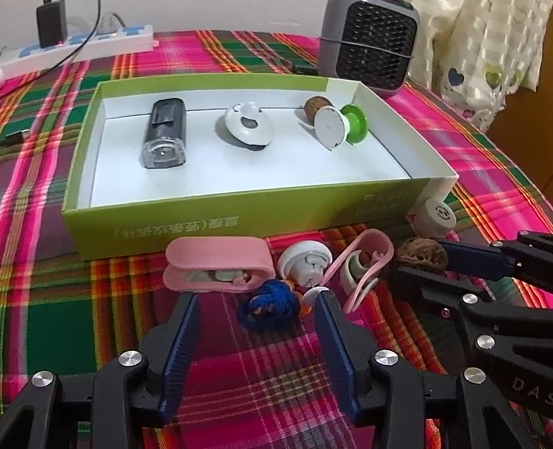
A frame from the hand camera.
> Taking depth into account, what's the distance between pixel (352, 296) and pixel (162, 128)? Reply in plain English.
The real-world distance between pixel (352, 296) and pixel (162, 128) is approximately 14.9 centimeters.
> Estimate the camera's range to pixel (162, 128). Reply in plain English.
Pixel (162, 128) sits 18.0 centimeters from the camera.
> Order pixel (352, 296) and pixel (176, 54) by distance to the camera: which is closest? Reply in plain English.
Comparing how far pixel (352, 296) and pixel (176, 54) are from the camera, the nearer is pixel (352, 296).
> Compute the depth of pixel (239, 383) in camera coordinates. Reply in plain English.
The picture puts pixel (239, 383) at a depth of 11.3 centimeters.
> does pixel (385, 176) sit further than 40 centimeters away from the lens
Nope.
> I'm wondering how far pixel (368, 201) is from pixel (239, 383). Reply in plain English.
Measured point to point, pixel (239, 383) and pixel (368, 201) are 11.8 centimeters apart.
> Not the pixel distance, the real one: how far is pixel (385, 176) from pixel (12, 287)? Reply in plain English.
The Euclidean distance from pixel (385, 176) to pixel (12, 287) measures 25.7 centimeters.
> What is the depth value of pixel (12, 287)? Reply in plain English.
The camera sees pixel (12, 287) at a depth of 11.2 centimeters.
